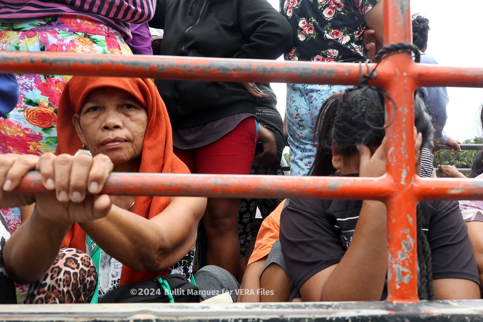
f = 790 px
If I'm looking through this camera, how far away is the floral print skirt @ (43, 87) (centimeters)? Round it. 222 centimeters
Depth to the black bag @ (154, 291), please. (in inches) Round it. 75 inches
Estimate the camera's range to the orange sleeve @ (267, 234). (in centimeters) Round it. 232 centimeters
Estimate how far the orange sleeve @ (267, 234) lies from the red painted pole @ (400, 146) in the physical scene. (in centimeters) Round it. 92 centimeters
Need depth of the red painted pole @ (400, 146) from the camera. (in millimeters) 1458 millimeters
